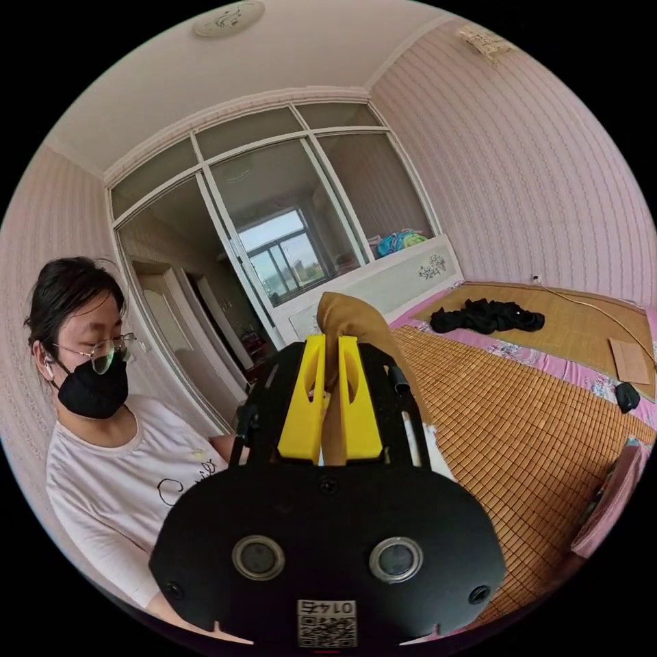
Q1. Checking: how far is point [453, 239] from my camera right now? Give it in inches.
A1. Around 62.0 in.

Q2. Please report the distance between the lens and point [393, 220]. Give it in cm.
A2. Around 203.2 cm.

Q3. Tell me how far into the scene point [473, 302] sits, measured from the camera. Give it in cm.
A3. I'd say 115.9 cm.

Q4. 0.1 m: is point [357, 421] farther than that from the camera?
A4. No

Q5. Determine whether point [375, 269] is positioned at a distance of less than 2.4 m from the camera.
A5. Yes

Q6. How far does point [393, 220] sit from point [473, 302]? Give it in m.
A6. Somewhere around 1.477 m.

